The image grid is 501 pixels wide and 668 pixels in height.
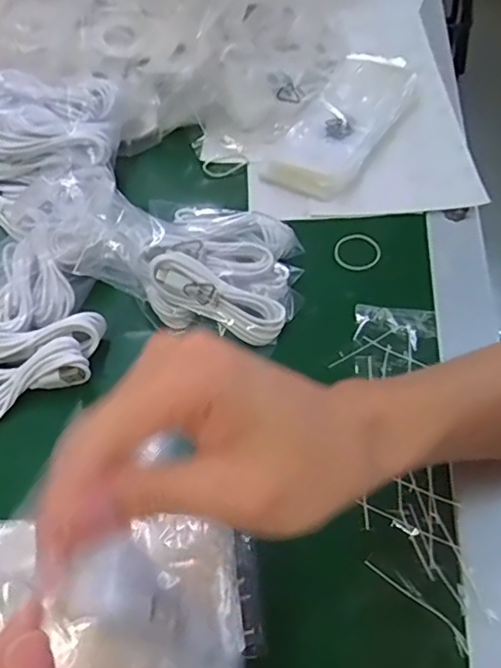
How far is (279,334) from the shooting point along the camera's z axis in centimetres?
38.9

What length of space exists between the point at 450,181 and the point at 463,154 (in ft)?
0.125

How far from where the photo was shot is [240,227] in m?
0.435

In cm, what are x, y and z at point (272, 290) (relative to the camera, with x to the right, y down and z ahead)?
(1.3, -2.8, 40.2)

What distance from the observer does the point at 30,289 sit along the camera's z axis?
39.9 cm

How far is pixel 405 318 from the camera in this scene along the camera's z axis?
1.324 feet

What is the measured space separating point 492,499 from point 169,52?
45.5cm

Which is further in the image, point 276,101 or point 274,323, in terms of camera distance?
point 276,101

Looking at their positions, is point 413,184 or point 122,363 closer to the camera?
point 122,363

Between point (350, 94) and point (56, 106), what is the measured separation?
0.251m

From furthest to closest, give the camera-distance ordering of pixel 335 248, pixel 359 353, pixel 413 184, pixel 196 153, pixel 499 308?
1. pixel 499 308
2. pixel 196 153
3. pixel 413 184
4. pixel 335 248
5. pixel 359 353

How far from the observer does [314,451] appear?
0.188 meters

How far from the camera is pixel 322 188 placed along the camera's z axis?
48.2 centimetres

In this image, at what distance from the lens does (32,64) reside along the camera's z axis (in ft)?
1.714

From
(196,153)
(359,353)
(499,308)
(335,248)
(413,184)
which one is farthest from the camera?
(499,308)

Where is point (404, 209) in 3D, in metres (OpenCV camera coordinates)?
(0.119, -0.095, 0.477)

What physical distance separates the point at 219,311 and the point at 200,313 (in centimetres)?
1.3

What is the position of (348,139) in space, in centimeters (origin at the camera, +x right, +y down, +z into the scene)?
(8.0, -16.0, 50.9)

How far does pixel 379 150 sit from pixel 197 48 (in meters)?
0.184

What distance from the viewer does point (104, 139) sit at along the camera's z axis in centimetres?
47.8

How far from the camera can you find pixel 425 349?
15.15 inches

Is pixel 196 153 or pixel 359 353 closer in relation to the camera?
pixel 359 353

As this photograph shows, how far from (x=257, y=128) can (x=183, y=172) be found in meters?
0.080
